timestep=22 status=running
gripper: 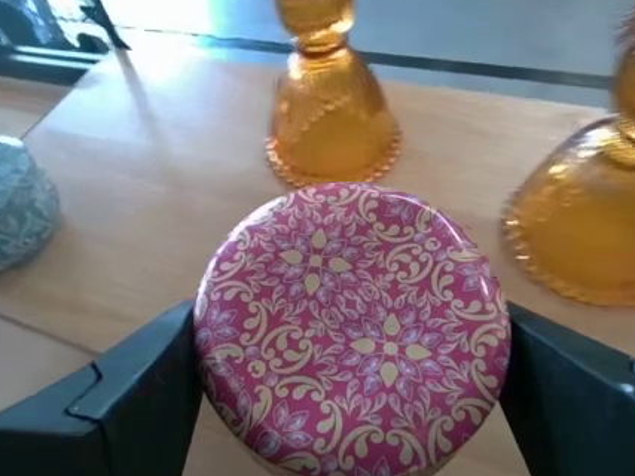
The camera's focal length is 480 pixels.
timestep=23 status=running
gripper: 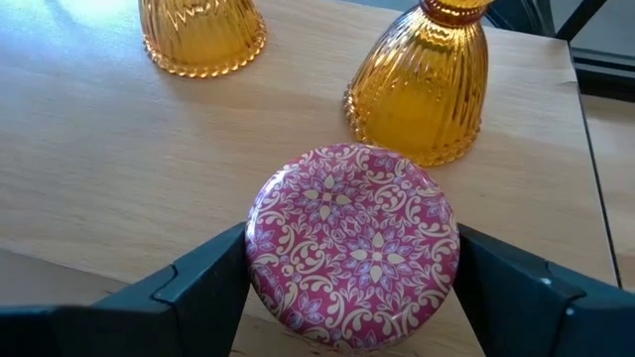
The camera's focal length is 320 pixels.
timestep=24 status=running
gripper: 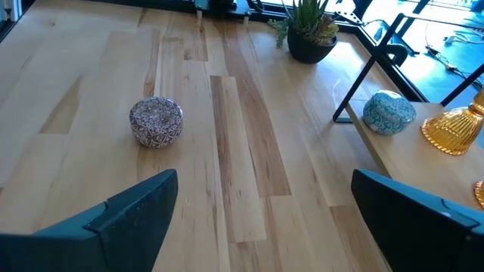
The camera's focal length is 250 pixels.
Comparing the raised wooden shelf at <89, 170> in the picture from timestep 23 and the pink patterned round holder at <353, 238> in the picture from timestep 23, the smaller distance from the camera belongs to the pink patterned round holder.
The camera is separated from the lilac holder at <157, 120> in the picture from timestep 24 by 292mm.
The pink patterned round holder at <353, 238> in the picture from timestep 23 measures 57mm across.
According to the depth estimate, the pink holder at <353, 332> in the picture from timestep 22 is 86mm from the camera.
